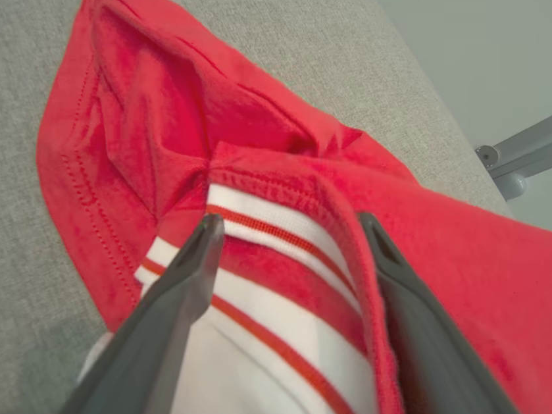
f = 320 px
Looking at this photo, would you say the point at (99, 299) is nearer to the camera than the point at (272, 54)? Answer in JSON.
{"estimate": true}
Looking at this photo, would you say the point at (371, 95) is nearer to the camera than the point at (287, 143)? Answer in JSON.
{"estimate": false}
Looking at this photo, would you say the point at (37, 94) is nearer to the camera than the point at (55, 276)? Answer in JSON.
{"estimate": false}
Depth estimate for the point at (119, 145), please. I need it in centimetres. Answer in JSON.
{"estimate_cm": 13.9}
